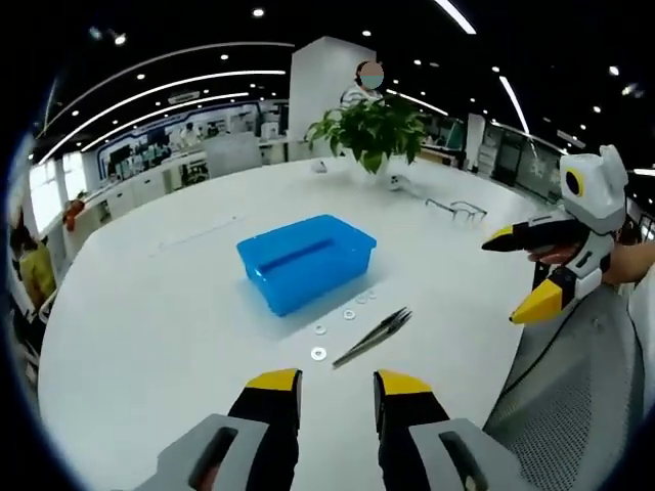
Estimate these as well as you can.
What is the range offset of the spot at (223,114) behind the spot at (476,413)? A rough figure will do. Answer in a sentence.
Depth-wise, the spot at (223,114) exceeds the spot at (476,413) by 332 cm.
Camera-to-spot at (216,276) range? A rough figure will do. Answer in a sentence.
The spot at (216,276) appears at a camera distance of 30 cm.
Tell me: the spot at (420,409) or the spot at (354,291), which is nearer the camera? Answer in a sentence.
Weighing the spot at (420,409) against the spot at (354,291) for camera distance, the nearer is the spot at (420,409).
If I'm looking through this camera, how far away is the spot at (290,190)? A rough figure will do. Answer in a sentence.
Looking through the camera, the spot at (290,190) is about 63 cm away.
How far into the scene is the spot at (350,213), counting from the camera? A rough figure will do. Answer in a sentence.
The spot at (350,213) has a depth from the camera of 50 cm.
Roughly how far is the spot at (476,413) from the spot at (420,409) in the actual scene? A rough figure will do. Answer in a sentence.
Taking depth into account, the spot at (476,413) and the spot at (420,409) are 17 cm apart.
